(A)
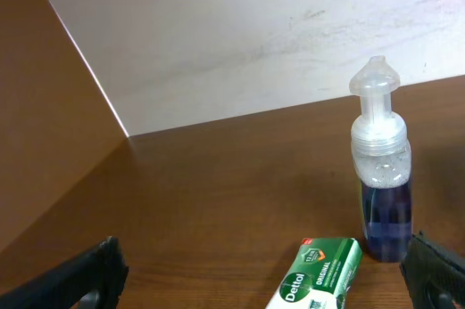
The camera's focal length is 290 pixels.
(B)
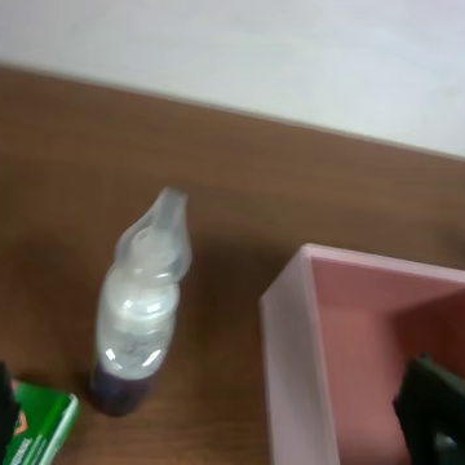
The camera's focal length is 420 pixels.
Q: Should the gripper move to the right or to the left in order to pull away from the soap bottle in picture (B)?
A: right
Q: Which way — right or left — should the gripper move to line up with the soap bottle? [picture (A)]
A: right
